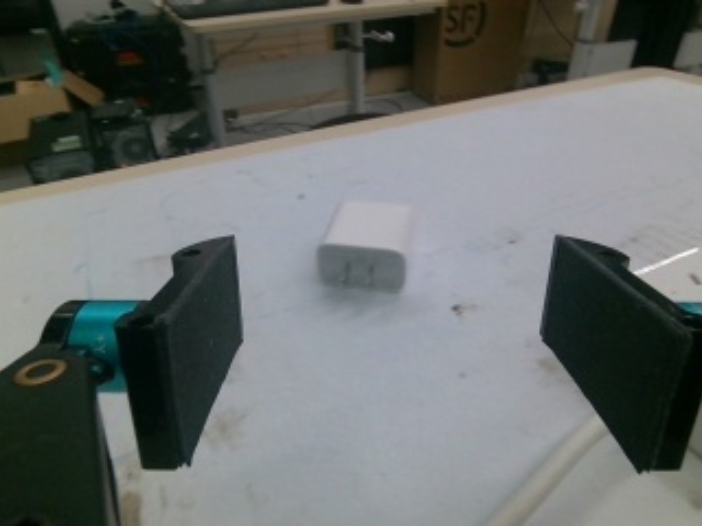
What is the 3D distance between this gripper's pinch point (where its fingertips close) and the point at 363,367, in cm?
10.8

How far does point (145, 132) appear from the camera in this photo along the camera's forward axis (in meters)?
1.517

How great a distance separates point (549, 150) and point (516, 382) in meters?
0.267

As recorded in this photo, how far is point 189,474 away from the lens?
17.4cm

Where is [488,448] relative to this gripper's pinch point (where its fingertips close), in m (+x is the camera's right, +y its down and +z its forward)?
(0.042, 0.063, 0.067)

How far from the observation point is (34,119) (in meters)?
1.505

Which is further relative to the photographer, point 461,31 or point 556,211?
point 461,31

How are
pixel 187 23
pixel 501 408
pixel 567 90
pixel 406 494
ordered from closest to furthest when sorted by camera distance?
pixel 406 494 → pixel 501 408 → pixel 567 90 → pixel 187 23

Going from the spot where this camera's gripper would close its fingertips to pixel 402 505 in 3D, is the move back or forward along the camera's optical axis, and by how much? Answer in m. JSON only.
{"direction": "forward", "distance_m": 0.050}

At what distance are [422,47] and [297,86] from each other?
0.981m

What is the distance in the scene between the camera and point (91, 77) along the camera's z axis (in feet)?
7.677

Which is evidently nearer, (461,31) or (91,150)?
(91,150)

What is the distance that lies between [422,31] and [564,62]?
0.780m

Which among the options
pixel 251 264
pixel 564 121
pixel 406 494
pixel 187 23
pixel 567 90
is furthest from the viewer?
pixel 187 23

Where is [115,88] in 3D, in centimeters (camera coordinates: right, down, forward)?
(-118.9, -88.0, 238.8)

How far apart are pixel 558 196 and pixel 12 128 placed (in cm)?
223.0

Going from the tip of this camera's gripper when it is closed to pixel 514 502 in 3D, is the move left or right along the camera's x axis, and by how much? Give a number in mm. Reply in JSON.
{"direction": "right", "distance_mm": 44}

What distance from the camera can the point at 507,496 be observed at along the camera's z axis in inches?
6.49

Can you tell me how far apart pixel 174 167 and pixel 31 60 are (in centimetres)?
276.0

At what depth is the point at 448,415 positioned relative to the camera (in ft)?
0.632

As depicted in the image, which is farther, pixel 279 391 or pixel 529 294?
pixel 529 294

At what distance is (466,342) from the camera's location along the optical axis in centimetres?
22.4

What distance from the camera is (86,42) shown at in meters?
2.258

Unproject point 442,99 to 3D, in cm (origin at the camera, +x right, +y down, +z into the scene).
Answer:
(49.6, -89.2, 259.3)

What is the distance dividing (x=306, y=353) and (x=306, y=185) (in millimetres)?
175

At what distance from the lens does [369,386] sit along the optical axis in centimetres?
20.5

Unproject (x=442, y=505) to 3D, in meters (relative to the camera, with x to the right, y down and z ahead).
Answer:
(0.031, 0.083, 0.163)
